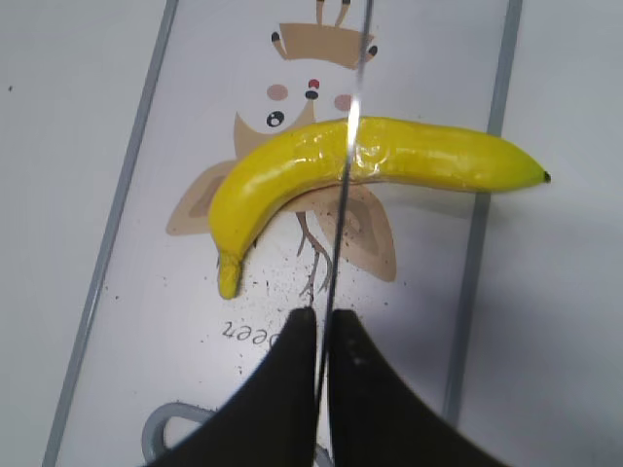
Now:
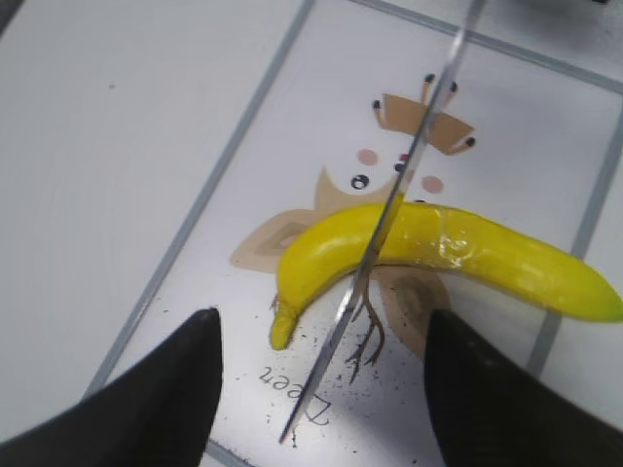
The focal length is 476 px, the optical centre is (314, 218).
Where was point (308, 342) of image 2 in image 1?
[261, 288]
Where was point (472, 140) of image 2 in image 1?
[375, 48]
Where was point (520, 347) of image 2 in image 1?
[458, 234]
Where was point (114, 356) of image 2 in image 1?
[78, 351]
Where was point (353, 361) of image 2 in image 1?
[307, 292]
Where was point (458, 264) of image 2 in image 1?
[376, 169]
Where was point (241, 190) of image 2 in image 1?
[160, 158]
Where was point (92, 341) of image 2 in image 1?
[54, 342]
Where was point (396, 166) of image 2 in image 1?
[307, 94]
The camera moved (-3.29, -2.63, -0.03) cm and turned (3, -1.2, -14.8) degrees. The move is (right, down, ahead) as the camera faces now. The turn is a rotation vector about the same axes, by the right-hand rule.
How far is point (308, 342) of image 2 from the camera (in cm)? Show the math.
Same point in image 1: (261, 288)
Lens distortion: small
Corrected for the turn = (261, 288) rotated by (-3, 1.2, 14.8) degrees = (251, 298)
Shift in x = 251 - 308 = -57 px
Pixels from centre = 251 - 314 = -63 px
Depth = (focal length * move right - pixels from centre * move ahead) / shift = (476 * (-3.29) - (-63) * (-0.03)) / (-57) = (-1566.04 - 1.89) / (-57) = -1567.93 / (-57) = 27.5 cm
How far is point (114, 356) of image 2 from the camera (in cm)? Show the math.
Same point in image 1: (78, 351)
Lens distortion: small
Corrected for the turn = (78, 351) rotated by (-3, 1.2, 14.8) degrees = (58, 312)
Shift in x = 58 - 114 = -56 px
Pixels from centre = 58 - 314 = -256 px
Depth = (focal length * move right - pixels from centre * move ahead) / shift = (476 * (-3.29) - (-256) * (-0.03)) / (-56) = (-1566.04 - 7.68) / (-56) = -1573.72 / (-56) = 28.1 cm
